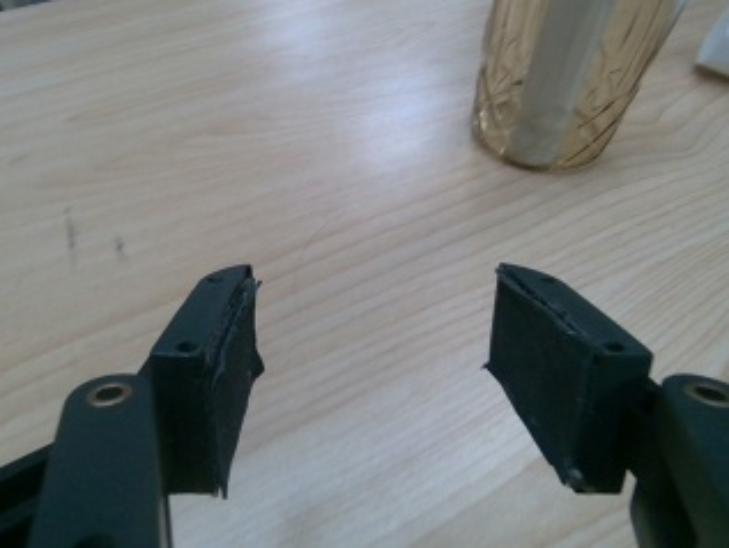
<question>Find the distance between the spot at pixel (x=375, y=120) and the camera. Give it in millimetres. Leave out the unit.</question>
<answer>286</answer>
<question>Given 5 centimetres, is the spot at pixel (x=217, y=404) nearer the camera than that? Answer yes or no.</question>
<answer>No</answer>
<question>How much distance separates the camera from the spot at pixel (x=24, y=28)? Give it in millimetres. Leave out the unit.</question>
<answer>351</answer>
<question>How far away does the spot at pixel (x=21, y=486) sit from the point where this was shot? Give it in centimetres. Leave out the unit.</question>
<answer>6.0</answer>
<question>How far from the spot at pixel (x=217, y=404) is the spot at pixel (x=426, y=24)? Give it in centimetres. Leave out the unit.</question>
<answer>35.4</answer>
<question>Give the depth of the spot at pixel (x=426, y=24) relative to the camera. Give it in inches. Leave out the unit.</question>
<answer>14.2</answer>
